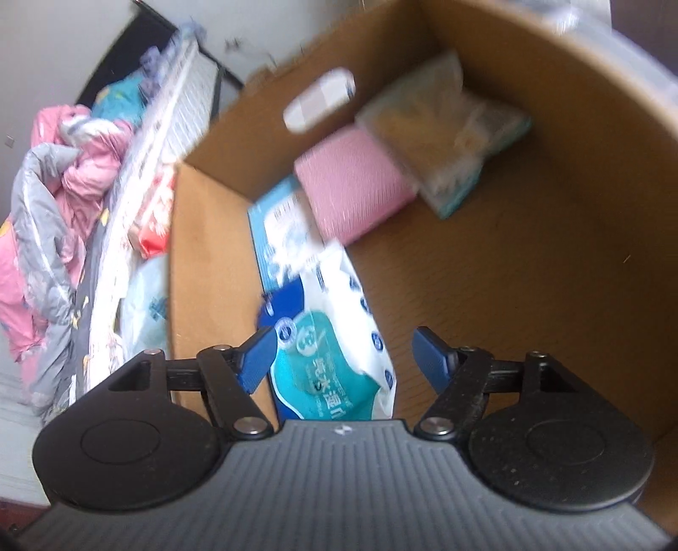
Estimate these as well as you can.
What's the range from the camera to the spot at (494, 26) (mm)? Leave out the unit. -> 152
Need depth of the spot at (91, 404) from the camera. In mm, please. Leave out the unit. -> 50
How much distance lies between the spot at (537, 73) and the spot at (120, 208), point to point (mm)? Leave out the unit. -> 807
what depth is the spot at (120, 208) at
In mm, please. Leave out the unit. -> 615
